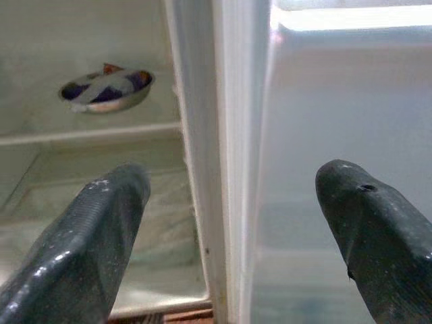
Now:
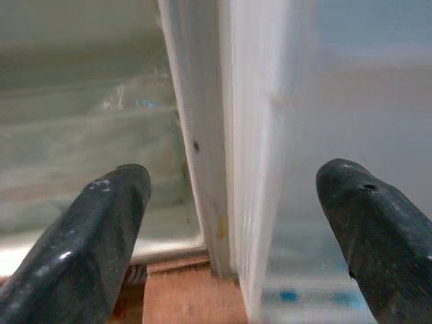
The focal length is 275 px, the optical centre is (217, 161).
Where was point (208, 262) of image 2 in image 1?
[212, 313]
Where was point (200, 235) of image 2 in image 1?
[206, 290]
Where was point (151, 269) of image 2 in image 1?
[167, 318]
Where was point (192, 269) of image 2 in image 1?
[200, 319]
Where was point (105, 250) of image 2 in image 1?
on the gripper
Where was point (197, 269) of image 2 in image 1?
[203, 319]
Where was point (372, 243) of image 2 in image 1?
on the gripper
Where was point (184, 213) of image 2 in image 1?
[194, 272]
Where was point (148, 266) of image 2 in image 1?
[165, 315]
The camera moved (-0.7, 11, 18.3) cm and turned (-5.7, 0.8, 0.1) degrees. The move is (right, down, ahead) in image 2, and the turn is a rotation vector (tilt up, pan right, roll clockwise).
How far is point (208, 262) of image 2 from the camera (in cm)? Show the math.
Match in image 1: (212, 313)
Lens distortion: small
With the camera's turn undone = (212, 313) rotated by (5.7, -0.8, -0.1) degrees = (209, 279)
Shift in y = 279 − 262 = 17 px
Pixels from centre = 279 − 161 = 118 px
Depth = (focal length × move down − pixels from centre × move ahead) ÷ shift = (275 × 11 − 118 × 18.3) ÷ 17 = (3025 − 2159.4) ÷ 17 = 865.6 ÷ 17 = 50.9 cm
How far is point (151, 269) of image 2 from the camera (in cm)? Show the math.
Match in image 1: (167, 318)
Lens distortion: small
With the camera's turn undone = (167, 318) rotated by (5.7, -0.8, -0.1) degrees = (166, 284)
Shift in x = 166 − 151 = 15 px
Pixels from centre = 166 − 217 = -51 px
Depth = (focal length × move right − pixels from centre × move ahead) ÷ shift = (275 × (-0.7) − (-51) × 18.3) ÷ 15 = (-192.5 − (-933.3)) ÷ 15 = 740.8 ÷ 15 = 49.4 cm
